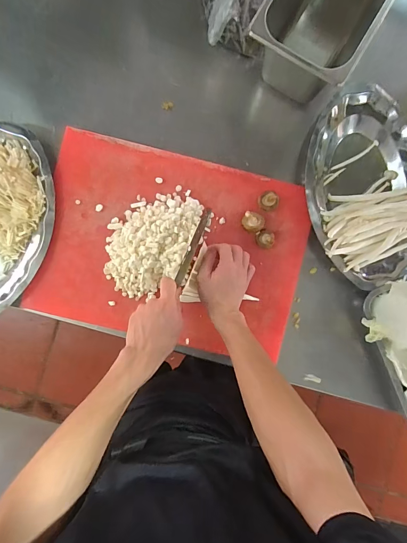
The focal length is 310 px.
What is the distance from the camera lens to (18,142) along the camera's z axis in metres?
0.586

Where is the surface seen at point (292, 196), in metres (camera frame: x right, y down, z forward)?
(0.169, -0.143, 0.592)

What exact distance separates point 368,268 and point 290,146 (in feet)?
0.953

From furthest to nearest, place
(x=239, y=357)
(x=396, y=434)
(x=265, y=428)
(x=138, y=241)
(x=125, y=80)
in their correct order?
(x=396, y=434) → (x=125, y=80) → (x=138, y=241) → (x=239, y=357) → (x=265, y=428)

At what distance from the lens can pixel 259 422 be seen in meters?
0.400

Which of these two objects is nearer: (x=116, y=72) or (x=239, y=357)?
(x=239, y=357)

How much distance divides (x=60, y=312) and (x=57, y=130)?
0.353m

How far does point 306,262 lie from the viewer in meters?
0.651

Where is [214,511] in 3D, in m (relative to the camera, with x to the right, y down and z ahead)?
(0.011, 0.237, 0.309)

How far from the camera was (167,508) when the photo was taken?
12.48 inches

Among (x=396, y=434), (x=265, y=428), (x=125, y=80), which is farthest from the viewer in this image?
(x=396, y=434)

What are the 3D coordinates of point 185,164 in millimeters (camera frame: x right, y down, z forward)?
(-35, -203, 595)

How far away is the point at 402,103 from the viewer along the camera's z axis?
632 mm

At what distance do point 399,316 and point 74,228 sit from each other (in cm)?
62.4

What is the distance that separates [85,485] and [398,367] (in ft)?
1.805

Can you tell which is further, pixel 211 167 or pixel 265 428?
pixel 211 167

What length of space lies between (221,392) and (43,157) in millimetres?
531

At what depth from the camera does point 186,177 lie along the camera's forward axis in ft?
1.953

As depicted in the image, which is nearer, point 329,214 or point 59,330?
point 329,214

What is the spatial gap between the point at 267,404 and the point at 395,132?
22.38 inches

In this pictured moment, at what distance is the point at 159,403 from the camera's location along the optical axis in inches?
19.45

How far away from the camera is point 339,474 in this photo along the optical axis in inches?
12.92

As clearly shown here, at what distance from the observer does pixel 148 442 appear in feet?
1.332
